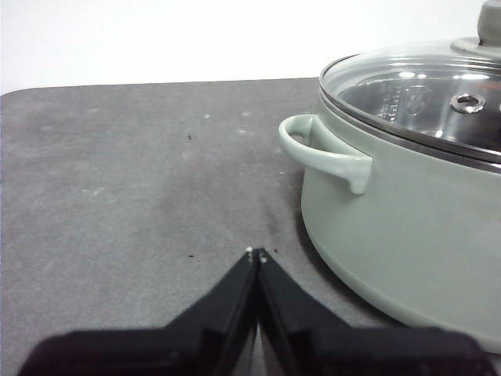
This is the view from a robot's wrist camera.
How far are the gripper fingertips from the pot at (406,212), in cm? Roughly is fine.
10
